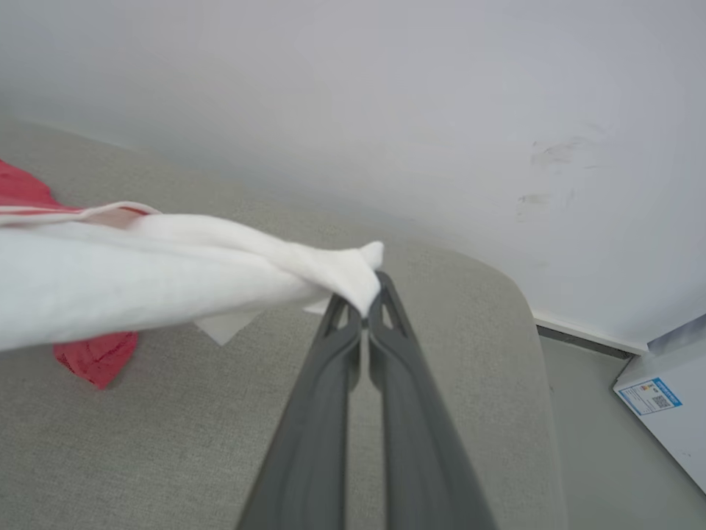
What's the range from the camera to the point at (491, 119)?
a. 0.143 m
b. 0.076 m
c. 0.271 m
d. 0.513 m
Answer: d
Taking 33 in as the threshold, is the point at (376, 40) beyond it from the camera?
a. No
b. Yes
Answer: a
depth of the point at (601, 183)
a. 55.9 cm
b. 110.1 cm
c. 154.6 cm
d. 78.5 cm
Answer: a
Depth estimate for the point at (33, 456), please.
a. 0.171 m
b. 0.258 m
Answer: b
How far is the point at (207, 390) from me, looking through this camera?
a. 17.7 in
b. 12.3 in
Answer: b
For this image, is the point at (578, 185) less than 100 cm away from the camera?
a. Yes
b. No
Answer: a
